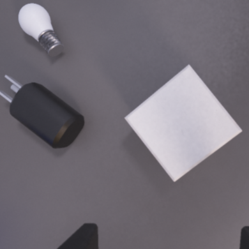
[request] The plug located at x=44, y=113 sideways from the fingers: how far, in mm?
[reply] 82 left
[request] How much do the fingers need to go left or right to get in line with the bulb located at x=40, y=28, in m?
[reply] 0.089 left
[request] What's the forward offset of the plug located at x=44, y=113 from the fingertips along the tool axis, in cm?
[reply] 6.5
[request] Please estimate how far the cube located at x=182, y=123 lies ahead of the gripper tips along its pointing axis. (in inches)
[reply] 1.3
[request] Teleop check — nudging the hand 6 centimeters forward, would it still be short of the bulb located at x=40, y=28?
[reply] yep
